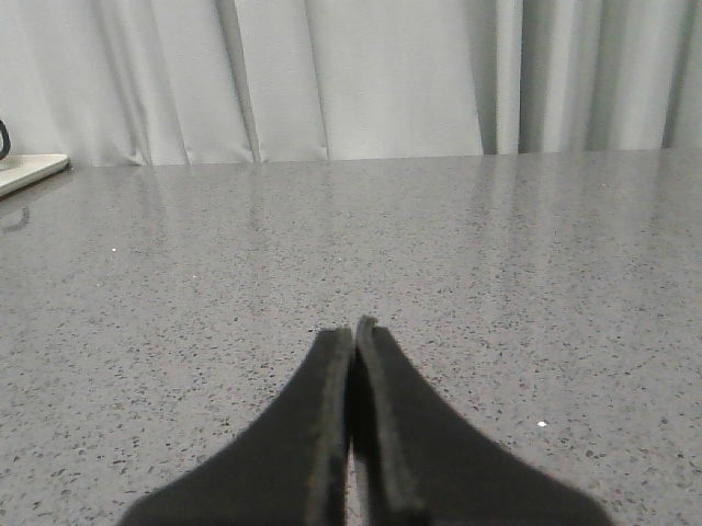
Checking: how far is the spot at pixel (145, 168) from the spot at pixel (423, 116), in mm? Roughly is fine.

Approximately 364mm.

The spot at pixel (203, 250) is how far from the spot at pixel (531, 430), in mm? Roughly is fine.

Approximately 287mm.

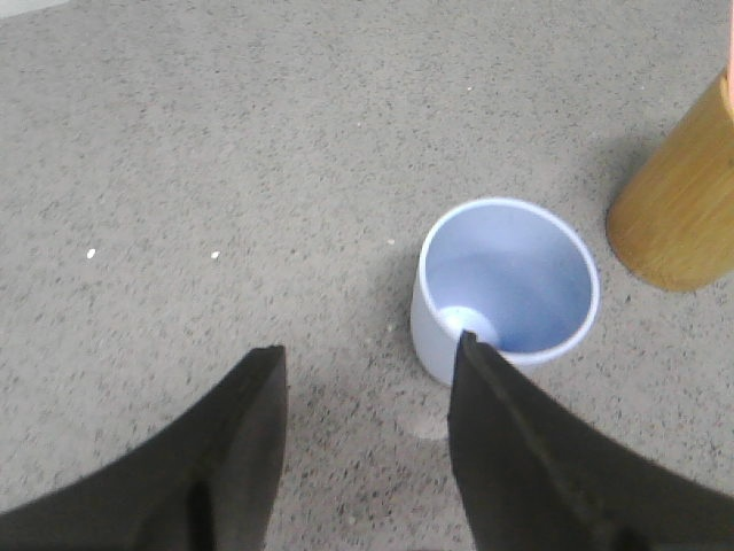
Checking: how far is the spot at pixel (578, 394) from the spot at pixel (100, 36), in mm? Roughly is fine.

Approximately 421mm.

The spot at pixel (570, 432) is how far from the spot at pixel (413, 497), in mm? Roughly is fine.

Approximately 240mm.

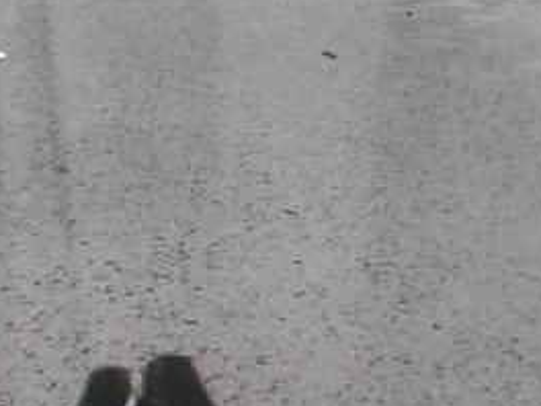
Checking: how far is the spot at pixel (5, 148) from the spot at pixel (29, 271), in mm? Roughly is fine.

Approximately 92mm.

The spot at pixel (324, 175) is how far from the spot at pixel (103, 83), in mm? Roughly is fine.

Approximately 125mm.

